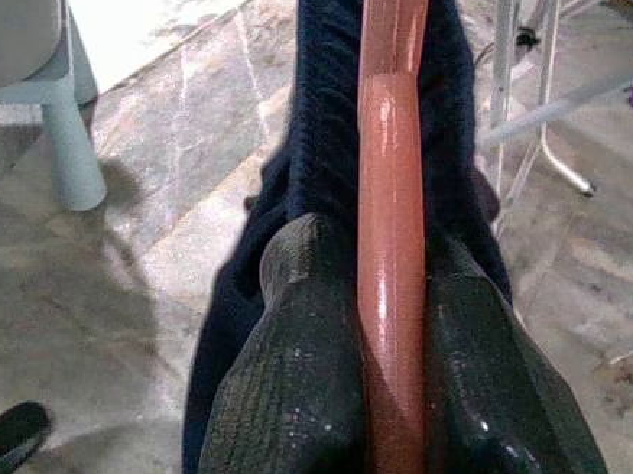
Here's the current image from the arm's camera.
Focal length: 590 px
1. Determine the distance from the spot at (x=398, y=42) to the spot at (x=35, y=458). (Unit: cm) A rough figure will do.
84
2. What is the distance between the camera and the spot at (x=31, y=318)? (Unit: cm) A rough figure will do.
86
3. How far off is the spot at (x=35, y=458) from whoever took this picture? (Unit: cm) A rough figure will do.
77
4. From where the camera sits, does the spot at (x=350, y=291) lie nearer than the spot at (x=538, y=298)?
yes
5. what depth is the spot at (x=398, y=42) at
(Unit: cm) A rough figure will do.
9
